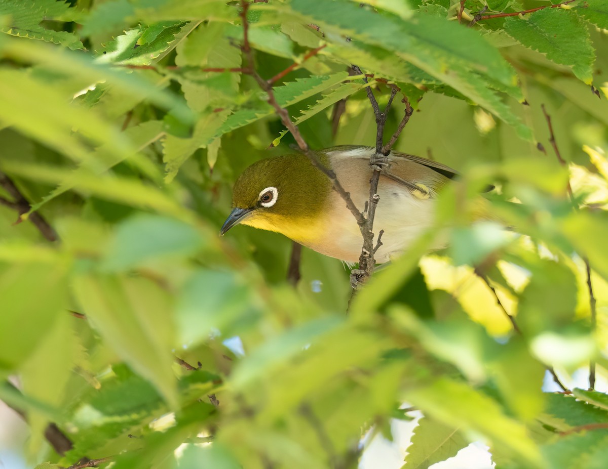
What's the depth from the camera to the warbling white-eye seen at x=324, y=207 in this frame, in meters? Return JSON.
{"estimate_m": 0.394}
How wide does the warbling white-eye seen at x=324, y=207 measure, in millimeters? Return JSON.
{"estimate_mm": 42}
